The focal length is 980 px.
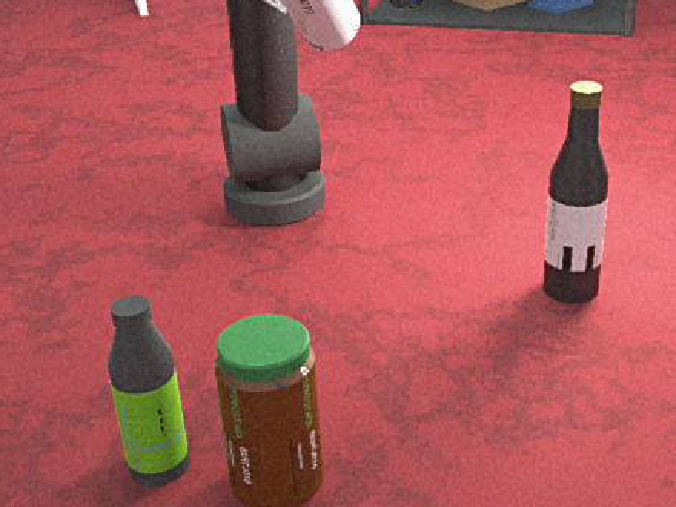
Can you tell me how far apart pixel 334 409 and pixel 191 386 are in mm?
143

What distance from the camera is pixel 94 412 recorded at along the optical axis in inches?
35.93

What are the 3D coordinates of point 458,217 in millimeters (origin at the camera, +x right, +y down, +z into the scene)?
(149, -45, 1202)

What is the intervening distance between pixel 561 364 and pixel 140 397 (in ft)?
1.320

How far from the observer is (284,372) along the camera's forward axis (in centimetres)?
72.3

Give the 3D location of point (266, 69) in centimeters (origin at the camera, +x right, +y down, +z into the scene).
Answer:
(-8.1, -20.9, 111.5)

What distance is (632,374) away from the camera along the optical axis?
0.916 metres

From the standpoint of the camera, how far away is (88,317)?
105.1 centimetres

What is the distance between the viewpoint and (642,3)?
1947 mm

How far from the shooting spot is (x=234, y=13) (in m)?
1.086

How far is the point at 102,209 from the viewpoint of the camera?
1.267 metres

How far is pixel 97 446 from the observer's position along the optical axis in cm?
87.2

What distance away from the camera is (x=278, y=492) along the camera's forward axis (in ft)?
2.535

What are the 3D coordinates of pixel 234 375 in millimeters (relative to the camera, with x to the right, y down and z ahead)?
(-76, 90, 726)
